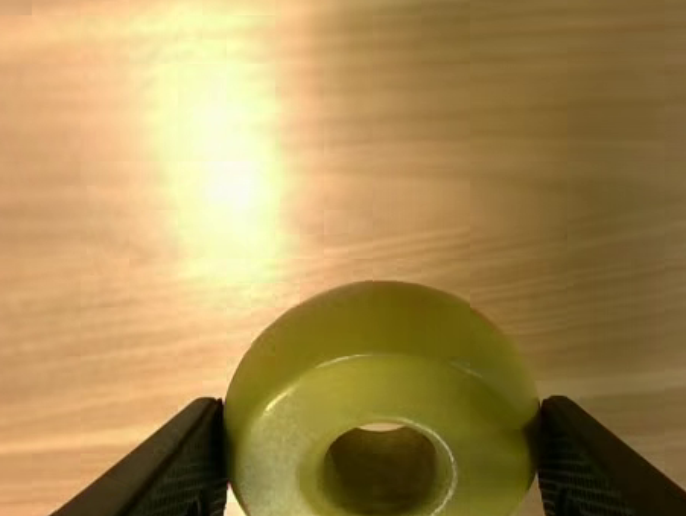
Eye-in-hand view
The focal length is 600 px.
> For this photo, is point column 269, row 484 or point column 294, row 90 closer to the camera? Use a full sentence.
Of the two, point column 269, row 484 and point column 294, row 90, the one nearest the camera is point column 269, row 484.
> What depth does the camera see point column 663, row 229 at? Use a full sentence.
The camera's distance to point column 663, row 229 comes out to 21.5 cm.
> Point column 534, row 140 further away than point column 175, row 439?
Yes
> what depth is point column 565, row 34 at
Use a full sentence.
The camera depth at point column 565, row 34 is 18.1 cm.
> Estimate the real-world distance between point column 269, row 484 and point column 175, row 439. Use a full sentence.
Measured in 3D, the distance from point column 269, row 484 to point column 175, row 439 is 1.6 cm.
